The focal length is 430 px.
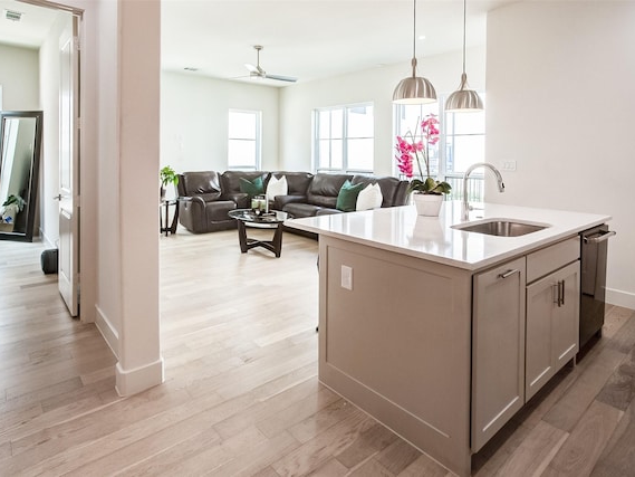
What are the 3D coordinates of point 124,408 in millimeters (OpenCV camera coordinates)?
(-965, 848, 2146)

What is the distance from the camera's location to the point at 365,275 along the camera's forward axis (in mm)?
2060

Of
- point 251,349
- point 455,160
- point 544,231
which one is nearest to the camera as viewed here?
point 544,231

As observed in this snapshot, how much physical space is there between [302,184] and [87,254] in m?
5.30

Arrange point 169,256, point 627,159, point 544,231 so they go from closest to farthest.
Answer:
point 544,231
point 627,159
point 169,256

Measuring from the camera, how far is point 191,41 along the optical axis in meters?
5.82

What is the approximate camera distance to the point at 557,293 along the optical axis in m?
2.25

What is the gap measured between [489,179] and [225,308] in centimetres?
305

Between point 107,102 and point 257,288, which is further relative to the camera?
point 257,288

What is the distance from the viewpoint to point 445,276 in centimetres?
171

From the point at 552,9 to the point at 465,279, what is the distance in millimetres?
3543

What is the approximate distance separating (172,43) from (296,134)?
12.0 feet

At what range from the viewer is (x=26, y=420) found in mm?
2020

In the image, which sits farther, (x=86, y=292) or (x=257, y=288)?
(x=257, y=288)

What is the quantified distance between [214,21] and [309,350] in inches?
159

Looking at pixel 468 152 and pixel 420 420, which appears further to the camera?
pixel 468 152

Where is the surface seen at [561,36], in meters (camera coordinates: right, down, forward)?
(2.17, -1.80, 3.90)

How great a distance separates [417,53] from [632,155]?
11.8 ft

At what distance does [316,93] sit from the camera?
8.62 meters

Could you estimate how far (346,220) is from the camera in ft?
8.08

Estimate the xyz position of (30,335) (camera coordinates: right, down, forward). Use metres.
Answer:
(-2.01, 0.68, 2.99)

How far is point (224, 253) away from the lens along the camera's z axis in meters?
5.75

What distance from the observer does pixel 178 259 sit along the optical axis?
5.35 meters
